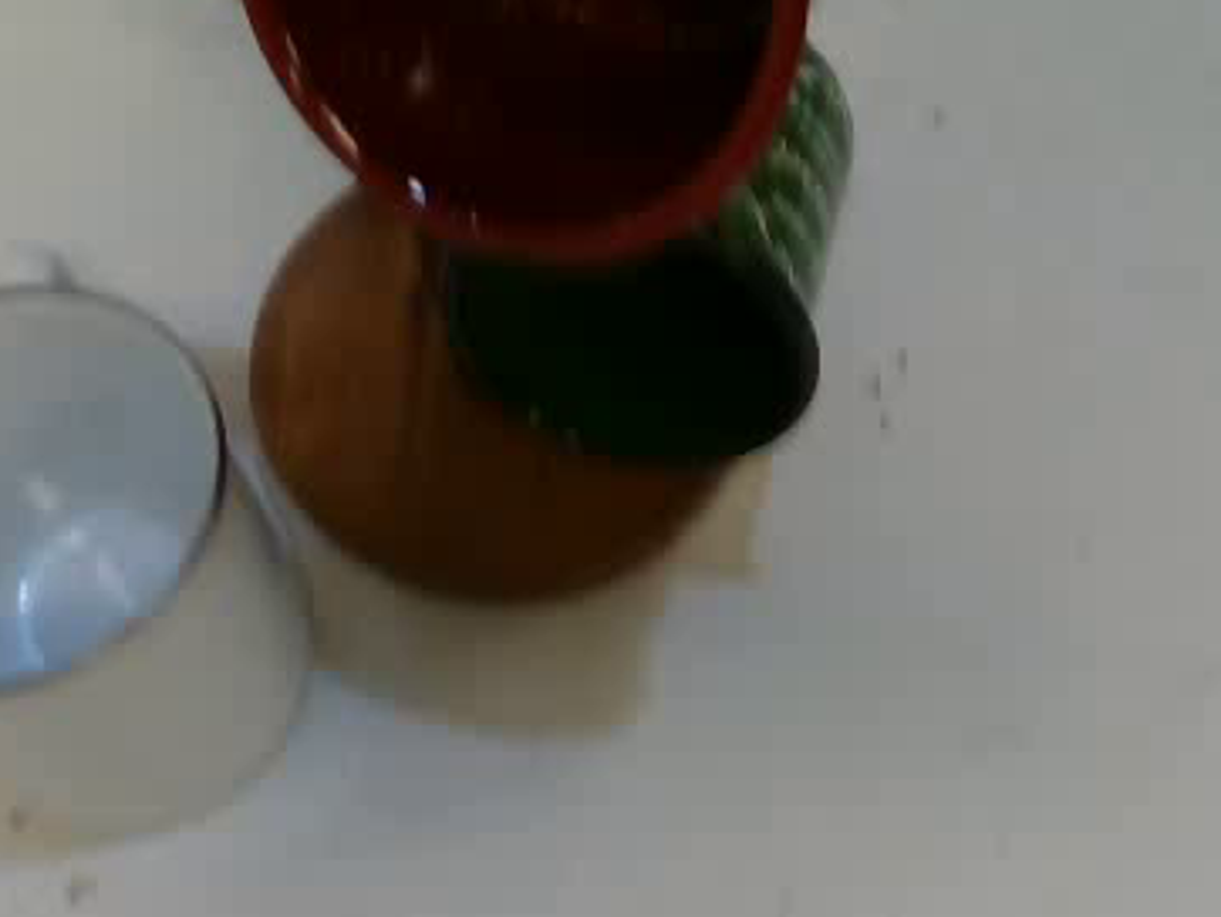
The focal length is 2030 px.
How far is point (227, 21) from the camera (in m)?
0.662
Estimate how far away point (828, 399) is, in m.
0.576
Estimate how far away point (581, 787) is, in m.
0.536
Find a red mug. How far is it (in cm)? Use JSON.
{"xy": [554, 85], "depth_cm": 39.7}
